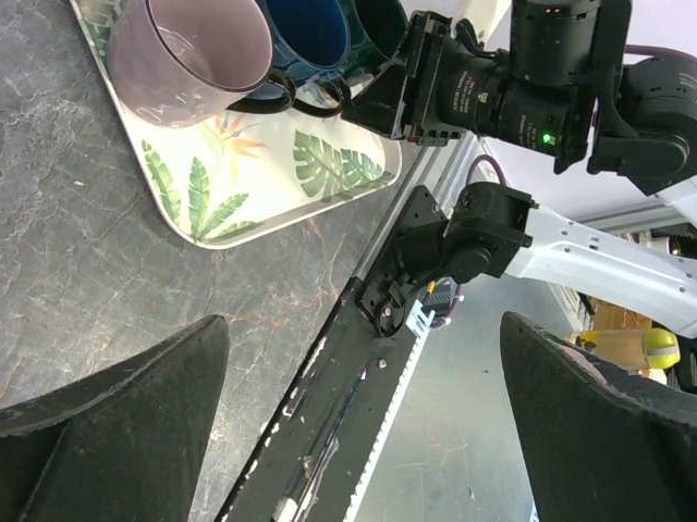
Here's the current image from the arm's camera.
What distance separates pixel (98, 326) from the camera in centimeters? 31.2 cm.
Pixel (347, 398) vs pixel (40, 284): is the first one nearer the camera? Nope.
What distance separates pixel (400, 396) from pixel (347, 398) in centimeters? 7.7 cm.
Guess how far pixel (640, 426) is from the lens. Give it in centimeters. 7.0 cm.
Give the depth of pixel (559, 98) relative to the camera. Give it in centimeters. 31.0 cm.
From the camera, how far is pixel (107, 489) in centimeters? 8.1 cm.
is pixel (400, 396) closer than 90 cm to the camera Yep.
